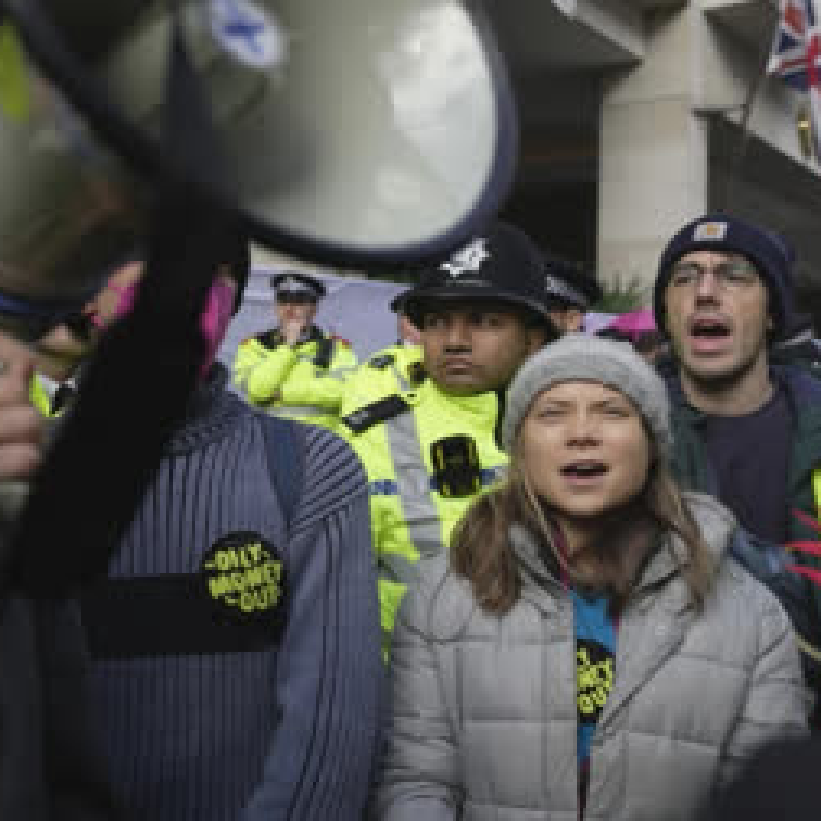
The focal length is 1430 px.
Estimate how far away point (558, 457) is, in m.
1.686
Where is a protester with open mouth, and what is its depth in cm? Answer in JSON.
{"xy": [773, 431], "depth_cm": 211.3}
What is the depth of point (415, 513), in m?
2.019
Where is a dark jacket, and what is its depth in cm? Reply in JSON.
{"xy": [812, 451], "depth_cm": 201.8}
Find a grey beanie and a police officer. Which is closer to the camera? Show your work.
Grey beanie: at (591, 369), depth ≈ 173.2 cm
Police officer: at (447, 399), depth ≈ 216.2 cm
Depths: 173.2 < 216.2
Answer: grey beanie
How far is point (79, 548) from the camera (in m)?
0.931
